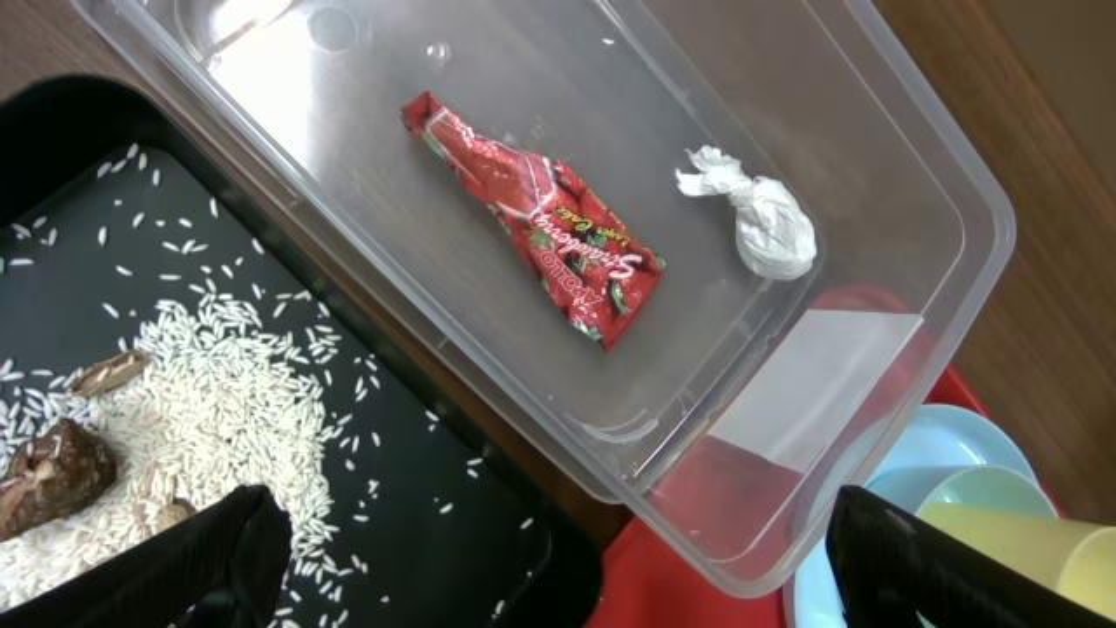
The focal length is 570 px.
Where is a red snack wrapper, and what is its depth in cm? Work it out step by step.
Pixel: (595, 267)
Opposite edges: (418, 96), (637, 311)
Size in pixels = √((637 - 418)² + (311 - 96)²) = 307 px
Real size ≈ 13.5 cm
Distance = focal length · real size / size in pixels = 570 · 13.5 / 307 = 25.1 cm
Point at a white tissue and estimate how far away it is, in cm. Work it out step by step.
Pixel: (776, 246)
Opposite edges: (698, 150), (806, 271)
Size in pixels = √((806 - 698)² + (271 - 150)²) = 162 px
Real size ≈ 7.9 cm
Distance = focal length · real size / size in pixels = 570 · 7.9 / 162 = 27.8 cm
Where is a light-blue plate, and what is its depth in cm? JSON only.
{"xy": [951, 438], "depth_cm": 32.8}
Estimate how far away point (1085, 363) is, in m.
0.382
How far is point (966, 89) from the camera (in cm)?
35.9
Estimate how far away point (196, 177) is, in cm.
22.5
